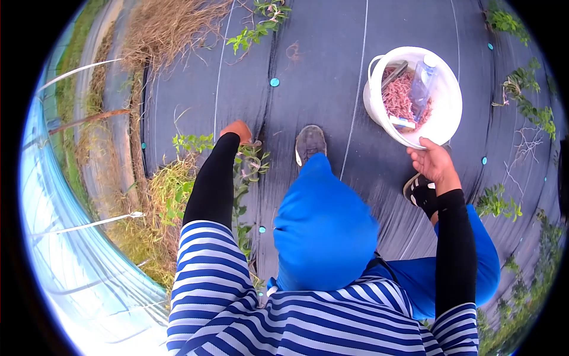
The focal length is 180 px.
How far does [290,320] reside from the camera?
170mm

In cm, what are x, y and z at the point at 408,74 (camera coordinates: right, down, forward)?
(33.8, -32.4, 40.1)

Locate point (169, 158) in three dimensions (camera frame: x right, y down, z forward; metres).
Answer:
(-0.573, -0.102, 0.674)

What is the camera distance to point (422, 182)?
1.661 ft

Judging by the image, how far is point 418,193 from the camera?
0.518 m

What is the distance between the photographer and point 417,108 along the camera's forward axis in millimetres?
400

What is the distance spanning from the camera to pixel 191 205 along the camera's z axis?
273mm

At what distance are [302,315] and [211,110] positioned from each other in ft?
2.191

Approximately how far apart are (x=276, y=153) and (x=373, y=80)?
0.404 m

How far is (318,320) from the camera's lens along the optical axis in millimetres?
166

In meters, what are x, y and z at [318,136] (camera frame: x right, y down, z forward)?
(0.070, -0.145, 0.568)

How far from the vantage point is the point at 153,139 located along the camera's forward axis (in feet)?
2.187

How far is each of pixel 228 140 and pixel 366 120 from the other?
44.3 cm

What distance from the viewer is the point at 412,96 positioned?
389mm

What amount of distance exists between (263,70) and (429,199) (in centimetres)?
69.4

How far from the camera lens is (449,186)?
0.278 meters

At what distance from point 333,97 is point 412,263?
0.555 meters

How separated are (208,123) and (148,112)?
41.8 cm
